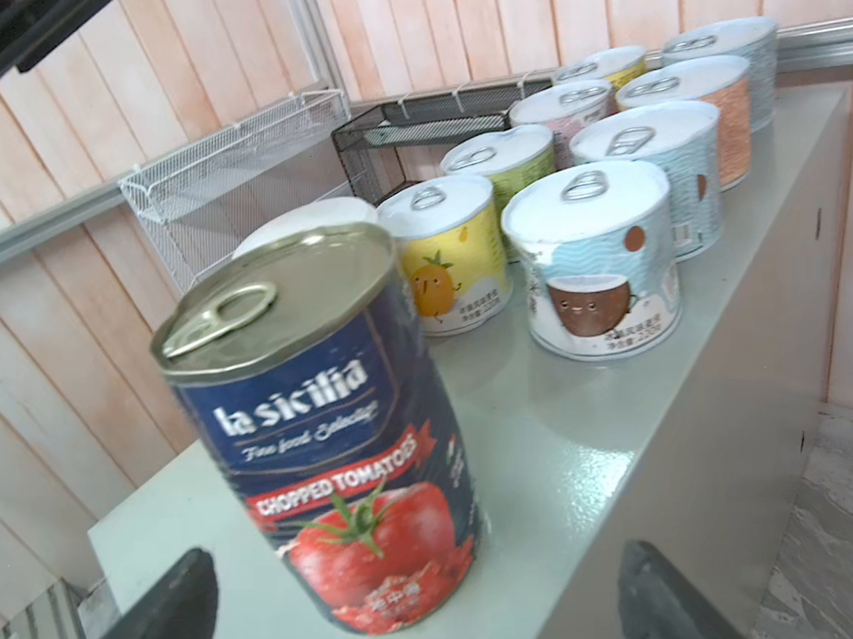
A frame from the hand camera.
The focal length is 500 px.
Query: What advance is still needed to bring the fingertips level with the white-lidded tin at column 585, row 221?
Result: Still 5.5 inches.
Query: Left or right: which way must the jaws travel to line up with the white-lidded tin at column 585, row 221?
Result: Confirmed: right.
